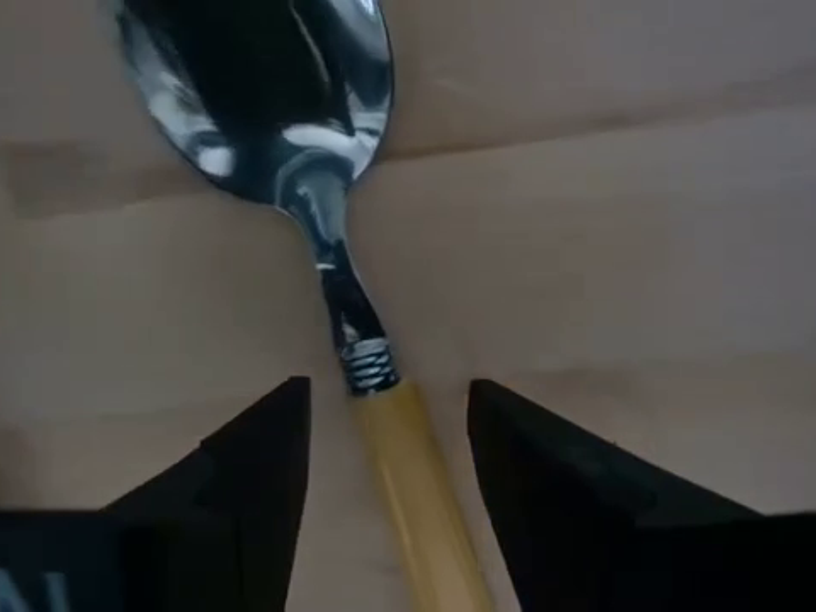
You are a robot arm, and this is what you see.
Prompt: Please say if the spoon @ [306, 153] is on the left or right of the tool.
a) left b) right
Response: a) left

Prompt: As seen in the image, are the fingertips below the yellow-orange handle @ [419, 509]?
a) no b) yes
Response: a) no

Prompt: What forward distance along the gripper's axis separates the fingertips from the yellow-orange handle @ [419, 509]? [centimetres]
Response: 0.6cm

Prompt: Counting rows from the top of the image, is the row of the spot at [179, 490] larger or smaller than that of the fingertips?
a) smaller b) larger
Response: b) larger

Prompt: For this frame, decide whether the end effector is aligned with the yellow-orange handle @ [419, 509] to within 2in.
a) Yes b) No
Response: a) Yes

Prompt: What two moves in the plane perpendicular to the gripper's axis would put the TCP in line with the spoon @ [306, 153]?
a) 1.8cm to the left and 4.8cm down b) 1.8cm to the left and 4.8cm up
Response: b) 1.8cm to the left and 4.8cm up

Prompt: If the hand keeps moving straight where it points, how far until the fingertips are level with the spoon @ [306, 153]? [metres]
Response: 0.011m

